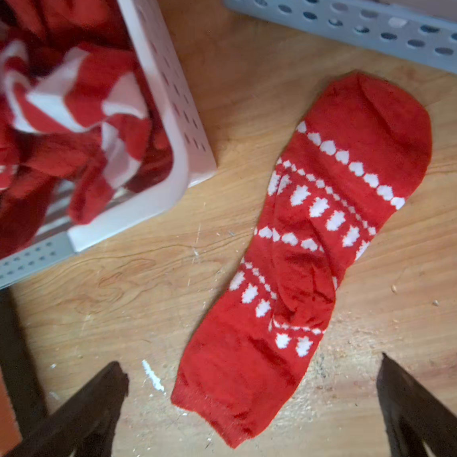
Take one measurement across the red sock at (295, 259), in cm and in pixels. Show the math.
Physical size ≈ 25.7 cm
Endpoints: (201, 416), (399, 87)
Apparent size = √((399 − 201)² + (416 − 87)²) = 384 px
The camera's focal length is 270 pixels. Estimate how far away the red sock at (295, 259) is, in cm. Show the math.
Depth = focal length × physical size ÷ apparent size = 270 × 25.7 ÷ 384 = 18.1 cm
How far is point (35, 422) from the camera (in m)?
0.227
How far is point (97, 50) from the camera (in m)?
0.113
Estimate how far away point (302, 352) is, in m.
0.184
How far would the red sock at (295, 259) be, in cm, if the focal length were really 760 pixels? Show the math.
Depth = focal length × physical size ÷ apparent size = 760 × 25.7 ÷ 384 = 50.9 cm
